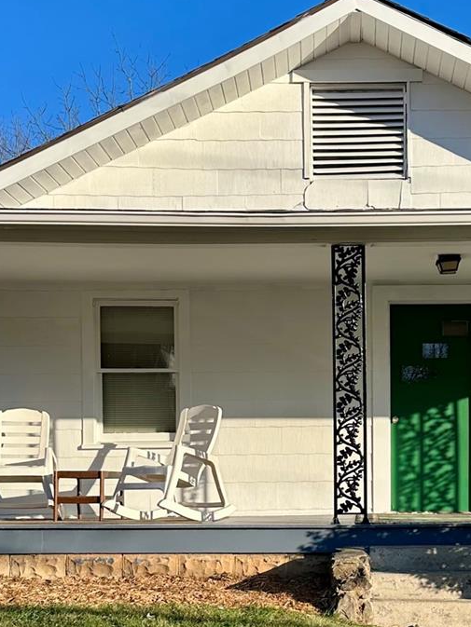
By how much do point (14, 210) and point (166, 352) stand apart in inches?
97.5

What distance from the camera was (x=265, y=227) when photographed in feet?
25.3

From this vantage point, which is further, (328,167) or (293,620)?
(328,167)

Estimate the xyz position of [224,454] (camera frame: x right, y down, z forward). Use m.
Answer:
(-0.13, 1.59, 9.39)

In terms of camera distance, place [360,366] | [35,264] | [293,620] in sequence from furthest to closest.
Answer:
[35,264] > [360,366] > [293,620]

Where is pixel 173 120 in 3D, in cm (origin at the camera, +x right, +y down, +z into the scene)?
(-62, -199, 938)

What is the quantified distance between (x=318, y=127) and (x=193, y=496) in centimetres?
428

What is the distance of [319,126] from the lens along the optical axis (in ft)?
30.8

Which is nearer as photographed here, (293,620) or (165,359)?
(293,620)

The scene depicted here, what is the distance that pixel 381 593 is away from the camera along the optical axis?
6196mm

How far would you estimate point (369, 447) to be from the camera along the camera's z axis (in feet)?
29.8

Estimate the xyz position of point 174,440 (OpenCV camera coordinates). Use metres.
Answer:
(-0.63, 1.33, 8.72)

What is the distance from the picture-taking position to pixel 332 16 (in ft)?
29.7

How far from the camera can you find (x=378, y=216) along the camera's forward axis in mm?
7517

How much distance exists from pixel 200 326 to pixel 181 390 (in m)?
0.77

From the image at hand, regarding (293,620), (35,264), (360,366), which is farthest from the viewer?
(35,264)

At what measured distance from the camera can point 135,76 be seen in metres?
23.7

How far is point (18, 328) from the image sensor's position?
992 centimetres

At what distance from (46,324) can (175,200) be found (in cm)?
207

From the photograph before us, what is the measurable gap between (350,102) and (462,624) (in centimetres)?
584

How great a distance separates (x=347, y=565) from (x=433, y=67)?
551 centimetres

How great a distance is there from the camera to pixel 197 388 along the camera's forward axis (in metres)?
9.57

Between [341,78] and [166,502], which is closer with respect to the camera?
[166,502]
